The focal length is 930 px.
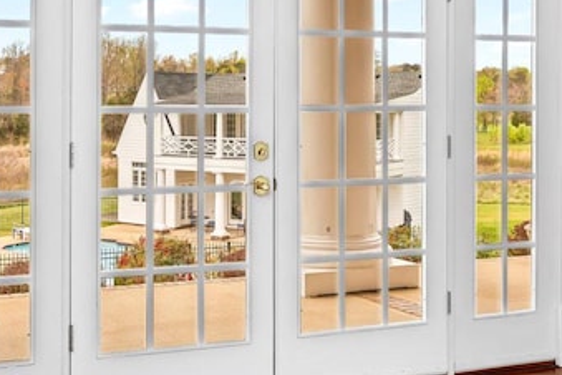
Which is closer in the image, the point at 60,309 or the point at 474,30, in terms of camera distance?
the point at 60,309

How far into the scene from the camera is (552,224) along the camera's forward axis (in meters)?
4.86

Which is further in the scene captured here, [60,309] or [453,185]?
[453,185]

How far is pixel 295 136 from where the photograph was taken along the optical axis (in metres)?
4.20

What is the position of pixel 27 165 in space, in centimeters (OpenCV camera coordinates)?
(-103, -9, 374)

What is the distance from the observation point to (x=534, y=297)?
15.8 ft

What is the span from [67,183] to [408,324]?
1.76 meters

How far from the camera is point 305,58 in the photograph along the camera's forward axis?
420 centimetres

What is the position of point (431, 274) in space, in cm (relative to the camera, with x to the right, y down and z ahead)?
(72, 41, 455)

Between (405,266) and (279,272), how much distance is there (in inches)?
26.1

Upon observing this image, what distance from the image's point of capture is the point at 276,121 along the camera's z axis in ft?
13.6

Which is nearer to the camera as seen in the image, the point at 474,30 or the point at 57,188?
the point at 57,188

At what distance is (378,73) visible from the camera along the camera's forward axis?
4.35m

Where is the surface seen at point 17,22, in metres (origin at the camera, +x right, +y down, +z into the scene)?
(-1.06, -0.66, 3.66)

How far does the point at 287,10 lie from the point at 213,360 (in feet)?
5.16

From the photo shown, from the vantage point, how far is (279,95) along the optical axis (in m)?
4.15

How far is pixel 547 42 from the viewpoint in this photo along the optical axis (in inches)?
188

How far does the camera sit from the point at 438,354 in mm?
4581

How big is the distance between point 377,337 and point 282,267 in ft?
1.95

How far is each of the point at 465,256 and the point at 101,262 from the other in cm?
179

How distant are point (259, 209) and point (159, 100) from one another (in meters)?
0.66
